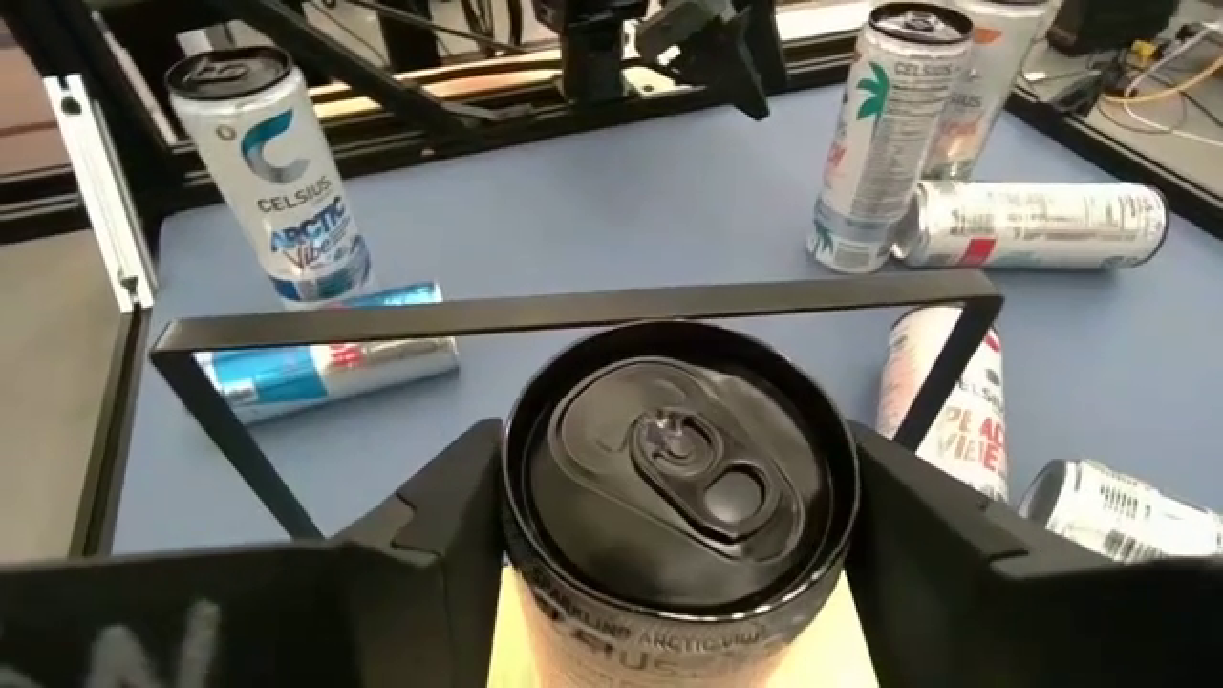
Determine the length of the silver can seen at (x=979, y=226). 0.16 m
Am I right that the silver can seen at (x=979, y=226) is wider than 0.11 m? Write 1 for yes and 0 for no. 0
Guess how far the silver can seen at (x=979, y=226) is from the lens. 0.39 m
